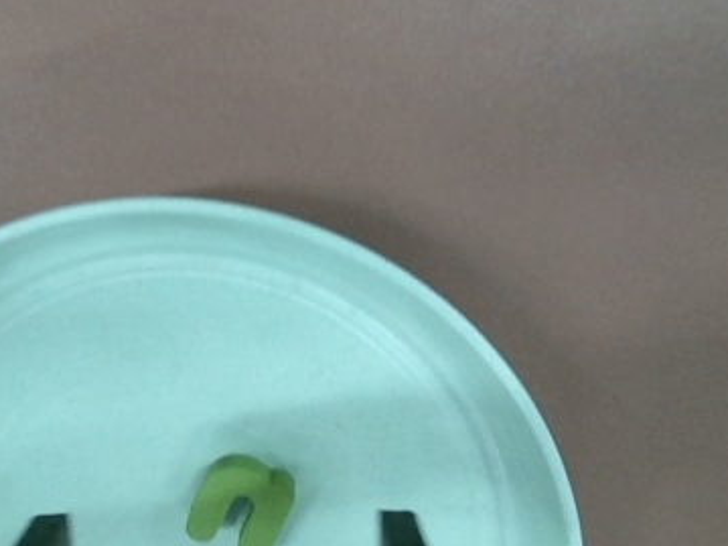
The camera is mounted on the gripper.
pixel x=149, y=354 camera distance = 19 cm
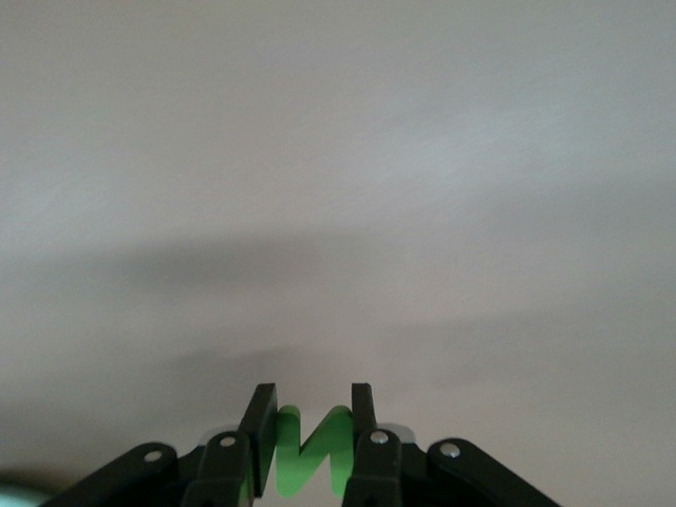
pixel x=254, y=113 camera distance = 23 cm
